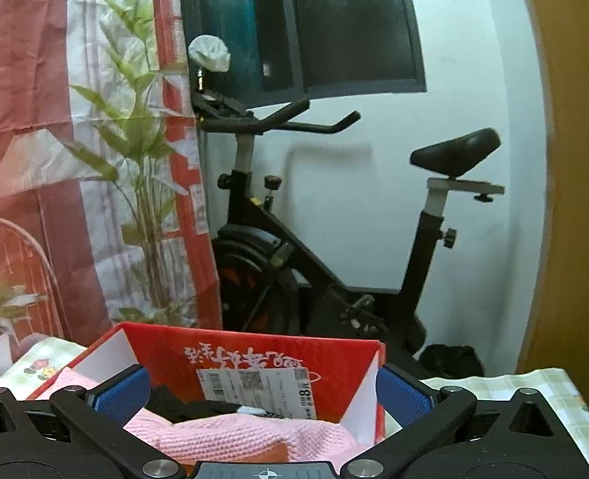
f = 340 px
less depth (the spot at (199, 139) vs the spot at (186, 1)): spot at (199, 139)
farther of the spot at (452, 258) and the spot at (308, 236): spot at (308, 236)
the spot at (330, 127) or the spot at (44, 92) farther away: spot at (330, 127)
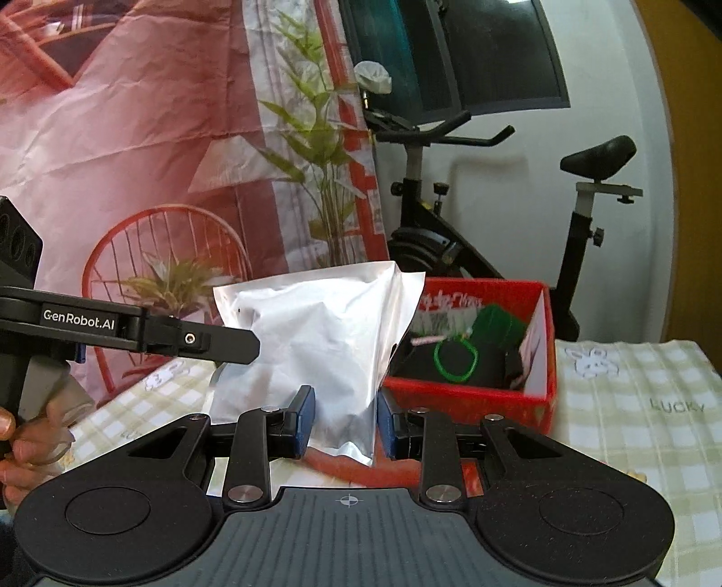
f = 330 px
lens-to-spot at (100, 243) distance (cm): 54.2
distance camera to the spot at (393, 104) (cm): 145.0
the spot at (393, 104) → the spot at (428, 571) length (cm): 180.7
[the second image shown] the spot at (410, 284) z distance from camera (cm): 17.2
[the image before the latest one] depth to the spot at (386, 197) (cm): 118.2
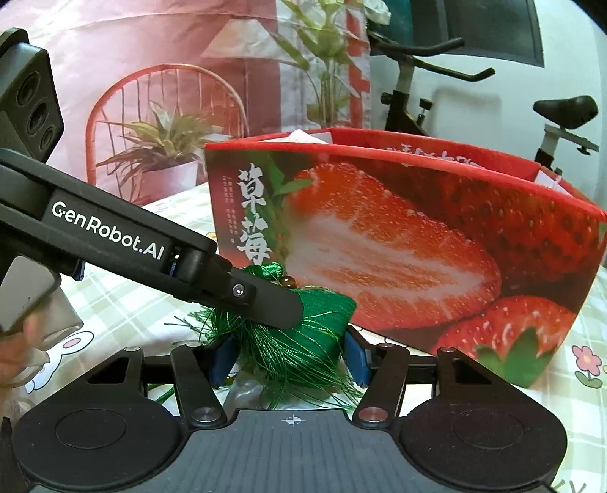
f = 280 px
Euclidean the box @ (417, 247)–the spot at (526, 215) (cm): 6.8
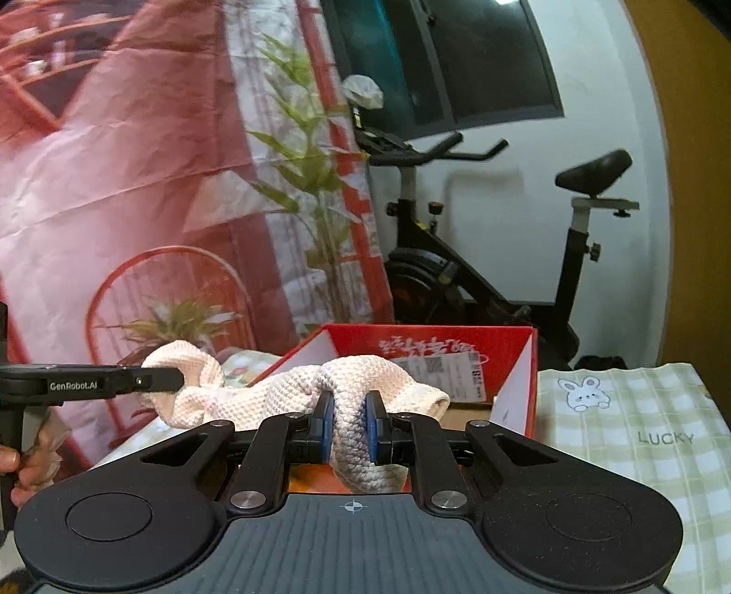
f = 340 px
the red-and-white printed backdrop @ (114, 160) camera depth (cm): 54.0
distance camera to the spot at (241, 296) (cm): 82.2
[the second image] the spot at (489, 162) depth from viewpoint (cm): 112.8
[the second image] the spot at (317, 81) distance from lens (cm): 83.2
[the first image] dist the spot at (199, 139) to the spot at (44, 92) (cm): 52.5
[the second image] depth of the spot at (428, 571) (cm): 3.7
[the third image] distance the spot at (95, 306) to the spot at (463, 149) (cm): 45.9
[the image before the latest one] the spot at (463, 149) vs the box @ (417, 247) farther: spot at (463, 149)
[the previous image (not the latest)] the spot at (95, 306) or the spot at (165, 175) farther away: spot at (165, 175)
